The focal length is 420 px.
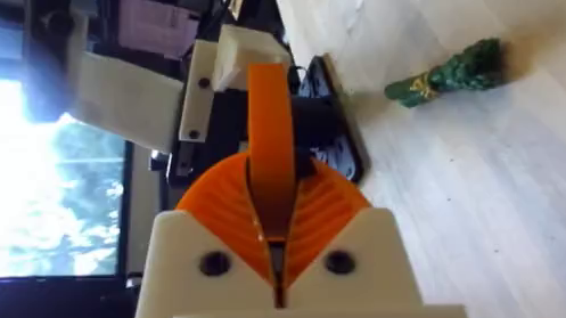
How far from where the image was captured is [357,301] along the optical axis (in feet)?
0.39

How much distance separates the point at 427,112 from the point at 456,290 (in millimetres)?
143

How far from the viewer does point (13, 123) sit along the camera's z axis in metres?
3.03

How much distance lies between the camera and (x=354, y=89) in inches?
18.68

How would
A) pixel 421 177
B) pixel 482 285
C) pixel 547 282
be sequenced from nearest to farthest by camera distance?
pixel 547 282 → pixel 482 285 → pixel 421 177

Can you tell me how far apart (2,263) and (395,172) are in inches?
121.91

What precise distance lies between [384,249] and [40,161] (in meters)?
3.39

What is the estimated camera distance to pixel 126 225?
10.201ft

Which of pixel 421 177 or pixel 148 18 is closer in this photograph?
pixel 421 177

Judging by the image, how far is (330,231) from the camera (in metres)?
0.15

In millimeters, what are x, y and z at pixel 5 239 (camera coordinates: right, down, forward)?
(-1866, 544, 2751)

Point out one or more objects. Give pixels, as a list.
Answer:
- wedge (268,123)

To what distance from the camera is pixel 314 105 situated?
50.5 cm

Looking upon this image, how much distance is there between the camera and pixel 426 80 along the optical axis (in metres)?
0.33

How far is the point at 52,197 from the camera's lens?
2.94 metres

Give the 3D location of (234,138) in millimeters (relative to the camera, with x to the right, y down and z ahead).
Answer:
(-38, -16, 323)

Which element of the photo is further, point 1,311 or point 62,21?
point 1,311

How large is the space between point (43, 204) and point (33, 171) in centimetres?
26.5
